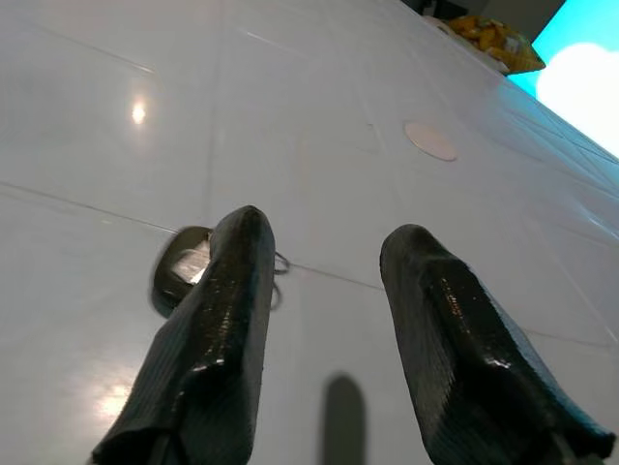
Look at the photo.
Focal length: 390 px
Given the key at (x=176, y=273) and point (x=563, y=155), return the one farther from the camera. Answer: point (x=563, y=155)
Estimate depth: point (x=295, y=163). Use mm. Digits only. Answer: 216
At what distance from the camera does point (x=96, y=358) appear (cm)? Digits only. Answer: 11.2
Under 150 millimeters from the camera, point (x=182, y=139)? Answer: No
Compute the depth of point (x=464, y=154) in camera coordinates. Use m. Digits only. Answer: 0.317
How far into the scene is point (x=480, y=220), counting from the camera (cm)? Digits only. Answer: 25.5
